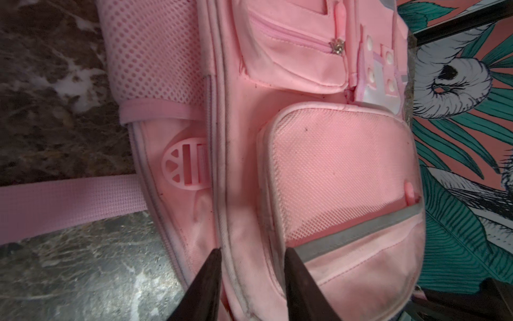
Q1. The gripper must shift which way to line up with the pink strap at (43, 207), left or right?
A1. Left.

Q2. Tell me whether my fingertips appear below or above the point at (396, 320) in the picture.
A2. Above.

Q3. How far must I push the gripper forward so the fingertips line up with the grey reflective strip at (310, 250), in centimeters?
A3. 1.4 cm.

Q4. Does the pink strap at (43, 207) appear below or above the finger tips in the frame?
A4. Above.

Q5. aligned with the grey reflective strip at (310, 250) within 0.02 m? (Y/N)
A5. N.

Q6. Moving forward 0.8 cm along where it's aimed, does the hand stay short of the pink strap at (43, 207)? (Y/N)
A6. Y.

